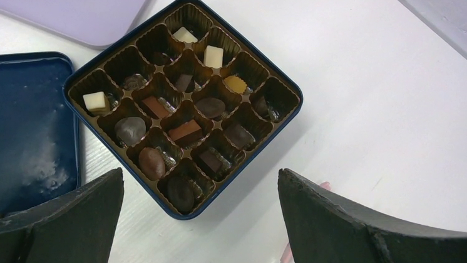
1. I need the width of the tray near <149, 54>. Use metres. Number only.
0.182
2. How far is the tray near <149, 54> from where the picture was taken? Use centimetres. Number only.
31.1
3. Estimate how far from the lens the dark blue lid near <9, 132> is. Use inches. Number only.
11.8
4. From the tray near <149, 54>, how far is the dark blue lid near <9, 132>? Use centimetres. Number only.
17.9
